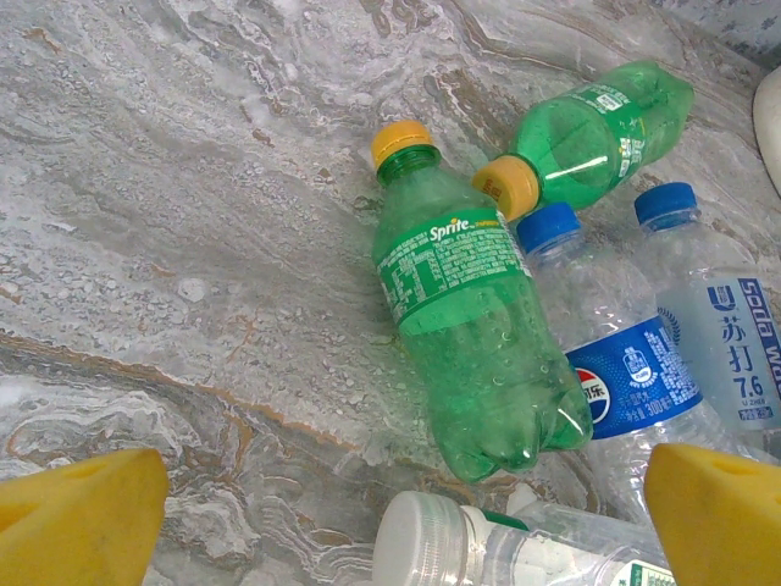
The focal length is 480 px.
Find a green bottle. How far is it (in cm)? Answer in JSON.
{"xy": [508, 402], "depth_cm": 16.8}
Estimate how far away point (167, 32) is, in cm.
22.6
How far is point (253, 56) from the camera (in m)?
0.240
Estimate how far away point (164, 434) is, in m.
0.177
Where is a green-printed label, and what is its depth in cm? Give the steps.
Pixel: (465, 247)
Edge pixels: (382, 283), (509, 236)
Span in pixels = √((509 - 382)² + (283 - 236)²) = 135 px
True span ≈ 5.5 cm
Depth = focal length × true span / span in pixels = 480 × 5.5 / 135 = 19.6 cm
